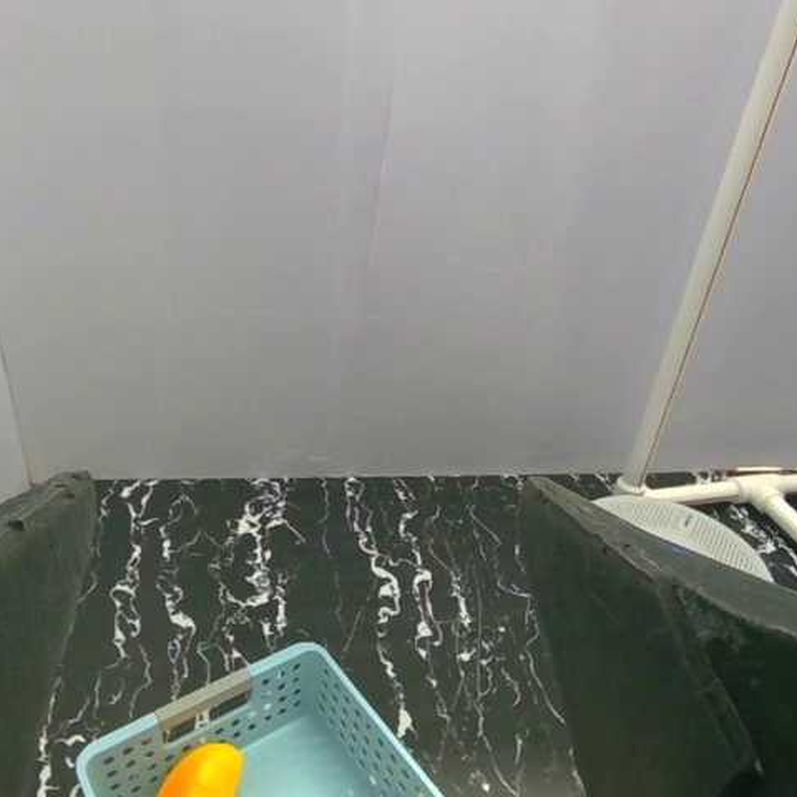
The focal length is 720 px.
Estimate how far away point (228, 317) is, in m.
0.814
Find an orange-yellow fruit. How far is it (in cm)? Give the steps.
Position in the image: (206, 762)
Edges: (173, 769), (241, 769)
Size in the image = 241 - 173 = 68 px
Actual size ~ 5.2 cm
Depth = focal length * actual size / size in the image = 720 * 5.2 / 68 = 55.1 cm
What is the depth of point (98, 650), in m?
0.691
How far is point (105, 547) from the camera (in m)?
0.810
